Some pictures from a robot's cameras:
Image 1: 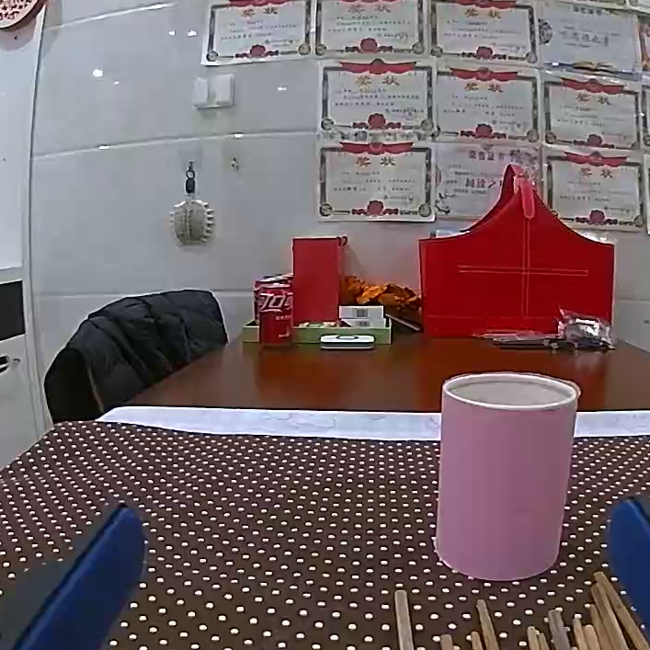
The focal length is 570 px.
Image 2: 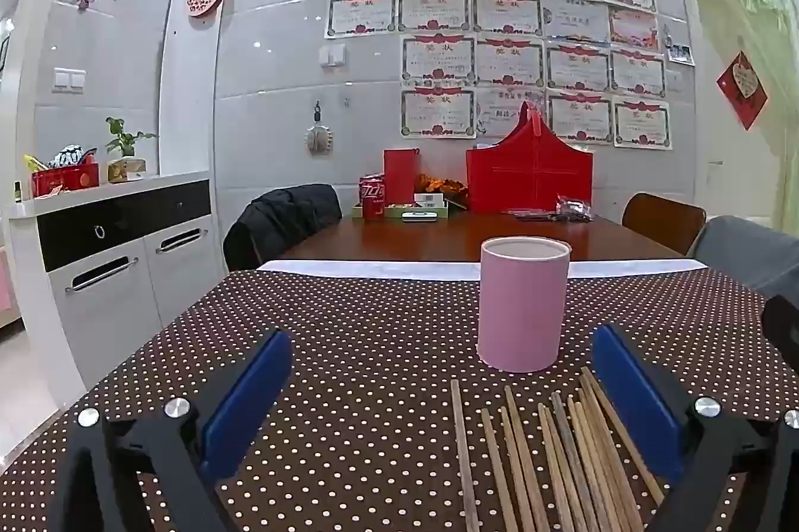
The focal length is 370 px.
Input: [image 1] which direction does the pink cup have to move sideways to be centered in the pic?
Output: Left
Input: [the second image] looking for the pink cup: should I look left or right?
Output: Right
